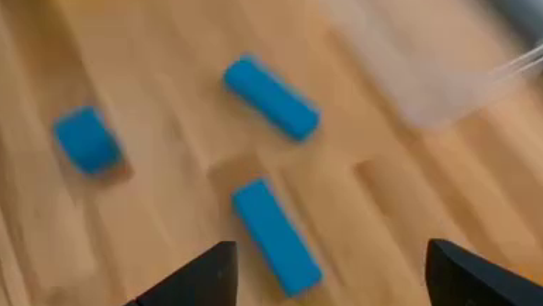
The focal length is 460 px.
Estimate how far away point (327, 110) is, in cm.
34.3
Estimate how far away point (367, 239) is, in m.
0.31
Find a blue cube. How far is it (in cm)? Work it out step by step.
Pixel: (89, 141)
Endpoints: (70, 111), (103, 172)
Apparent size = √((103 − 70)² + (172 − 111)²) = 69 px
Real size ≈ 4.6 cm
Depth = focal length × real size ÷ apparent size = 460 × 4.6 ÷ 69 = 30.7 cm
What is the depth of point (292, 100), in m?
0.33
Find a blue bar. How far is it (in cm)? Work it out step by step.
Pixel: (278, 236)
Endpoints: (245, 185), (308, 290)
Apparent size = √((308 − 245)² + (290 − 185)²) = 122 px
Real size ≈ 7.8 cm
Depth = focal length × real size ÷ apparent size = 460 × 7.8 ÷ 122 = 29.4 cm
